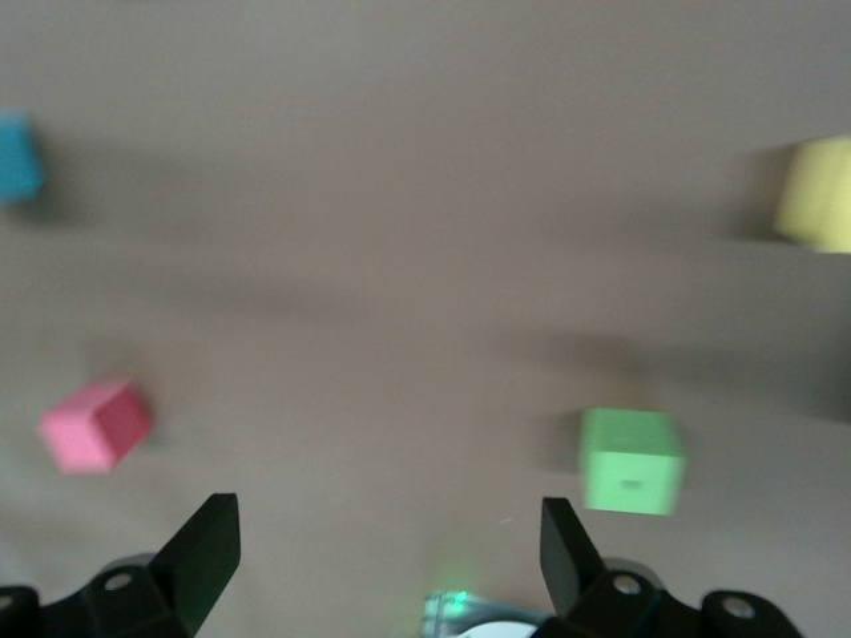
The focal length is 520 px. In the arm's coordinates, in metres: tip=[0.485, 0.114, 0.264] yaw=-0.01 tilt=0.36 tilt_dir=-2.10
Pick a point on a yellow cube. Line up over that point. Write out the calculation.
Yellow cube: pixel (814, 215)
Where the gripper would land: (473, 255)
Offset right in the picture ≈ 0.228 m
Offset up in the picture ≈ 0.044 m
Picture right, in the arm's axes = (cos(yaw), sin(yaw)) = (cos(-0.01), sin(-0.01)) = (1.000, -0.010)
Picture up, in the arm's axes = (-sin(yaw), cos(yaw)) = (0.010, 1.000)
Move = offset right × picture right + offset up × picture up = 0.228 × (1.000, -0.010) + 0.044 × (0.010, 1.000) = (0.228, 0.042) m
Goal = tip + move = (0.485, 0.114) + (0.228, 0.042) = (0.713, 0.156) m
Length of the move = √(0.228² + 0.042²) = 0.232 m
Already lined up (within 0.02 m)? 0.232 ≥ 0.02, so no
